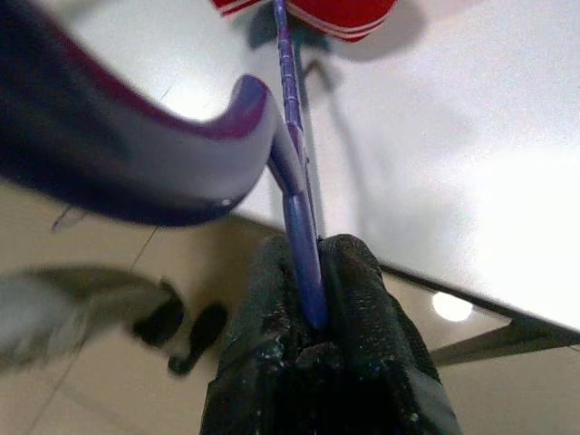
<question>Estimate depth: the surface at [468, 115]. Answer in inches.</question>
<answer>~7.9 in</answer>
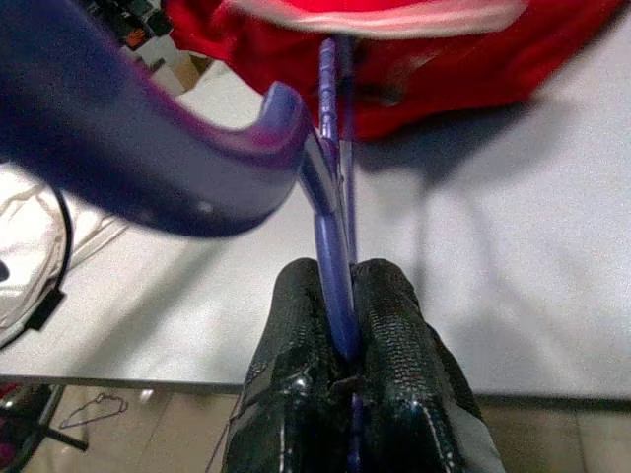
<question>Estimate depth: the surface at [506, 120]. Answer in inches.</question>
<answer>~11.2 in</answer>
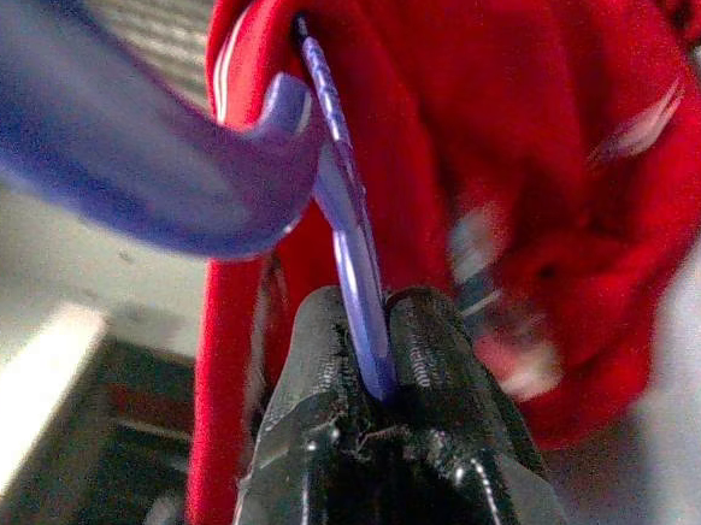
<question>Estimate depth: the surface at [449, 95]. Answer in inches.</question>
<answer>~8.5 in</answer>
